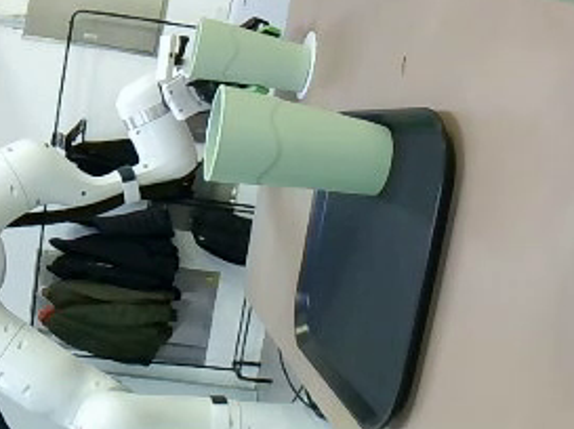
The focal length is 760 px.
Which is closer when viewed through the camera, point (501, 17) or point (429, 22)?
point (501, 17)

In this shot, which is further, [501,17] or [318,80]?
[318,80]

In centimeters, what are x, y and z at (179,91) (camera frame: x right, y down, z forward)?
(-16.3, -19.2, 116.4)

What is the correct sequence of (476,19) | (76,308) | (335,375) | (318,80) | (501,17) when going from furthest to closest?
(76,308)
(318,80)
(335,375)
(476,19)
(501,17)

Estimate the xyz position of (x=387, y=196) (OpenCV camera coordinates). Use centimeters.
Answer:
(8.9, -1.7, 67.6)

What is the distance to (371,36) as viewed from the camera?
0.809m

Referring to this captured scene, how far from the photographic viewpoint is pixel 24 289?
14.104 feet

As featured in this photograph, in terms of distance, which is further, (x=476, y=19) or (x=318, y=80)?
(x=318, y=80)

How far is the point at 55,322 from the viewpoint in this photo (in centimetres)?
418.0

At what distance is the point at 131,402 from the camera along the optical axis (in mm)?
1038

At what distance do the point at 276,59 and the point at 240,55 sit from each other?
0.052 metres

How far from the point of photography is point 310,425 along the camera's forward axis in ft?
3.654

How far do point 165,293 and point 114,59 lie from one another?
54.74 inches

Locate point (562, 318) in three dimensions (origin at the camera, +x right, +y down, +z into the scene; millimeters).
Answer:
(150, 53, 395)

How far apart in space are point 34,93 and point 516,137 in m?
4.098

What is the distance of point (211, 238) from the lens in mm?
4390

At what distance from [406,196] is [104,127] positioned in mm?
3893

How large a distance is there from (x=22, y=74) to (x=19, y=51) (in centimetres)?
13.8

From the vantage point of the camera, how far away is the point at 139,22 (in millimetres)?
4304

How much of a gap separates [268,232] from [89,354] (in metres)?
3.470

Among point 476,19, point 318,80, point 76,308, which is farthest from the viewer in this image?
point 76,308

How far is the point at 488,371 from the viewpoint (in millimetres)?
461

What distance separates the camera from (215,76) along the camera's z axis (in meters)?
1.025
